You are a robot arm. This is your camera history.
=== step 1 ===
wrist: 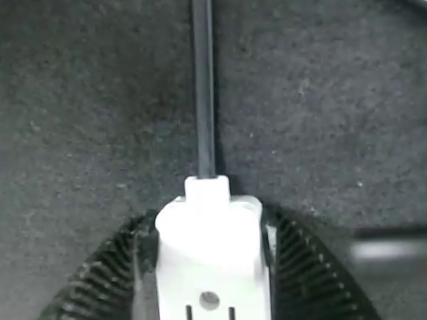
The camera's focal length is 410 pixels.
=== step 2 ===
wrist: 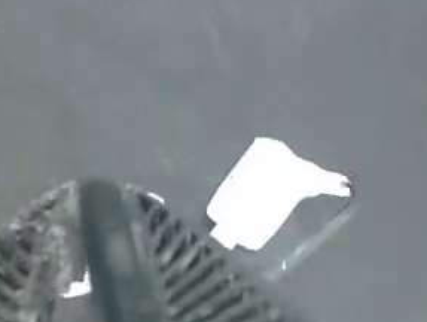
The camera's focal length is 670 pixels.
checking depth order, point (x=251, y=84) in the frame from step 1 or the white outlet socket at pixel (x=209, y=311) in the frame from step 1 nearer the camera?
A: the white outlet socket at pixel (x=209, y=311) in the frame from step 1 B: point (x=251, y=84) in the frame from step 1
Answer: B
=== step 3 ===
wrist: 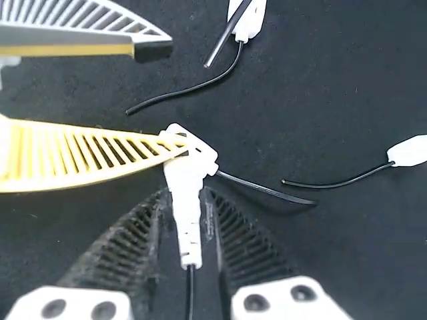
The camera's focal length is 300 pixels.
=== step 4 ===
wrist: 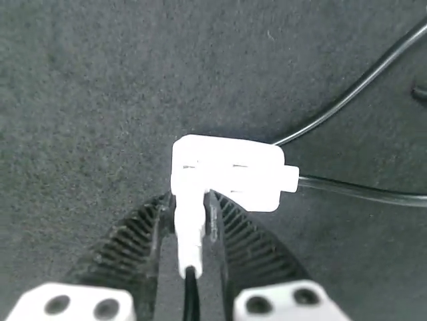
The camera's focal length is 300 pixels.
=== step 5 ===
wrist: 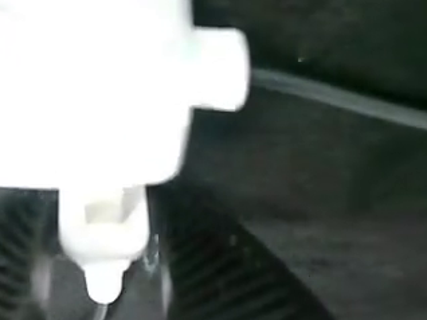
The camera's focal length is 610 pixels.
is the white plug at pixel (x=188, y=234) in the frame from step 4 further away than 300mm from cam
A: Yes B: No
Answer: B
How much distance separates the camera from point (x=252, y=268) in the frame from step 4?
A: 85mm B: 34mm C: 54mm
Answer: A
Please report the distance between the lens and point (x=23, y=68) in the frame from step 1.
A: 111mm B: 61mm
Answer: A
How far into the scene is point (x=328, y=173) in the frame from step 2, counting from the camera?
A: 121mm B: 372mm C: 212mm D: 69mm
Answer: B
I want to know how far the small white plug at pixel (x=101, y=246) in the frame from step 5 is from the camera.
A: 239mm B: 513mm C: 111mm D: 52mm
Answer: C
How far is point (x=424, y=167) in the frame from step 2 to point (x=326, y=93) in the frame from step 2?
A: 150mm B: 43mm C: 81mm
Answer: C
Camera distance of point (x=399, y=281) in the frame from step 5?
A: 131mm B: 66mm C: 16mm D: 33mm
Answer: A
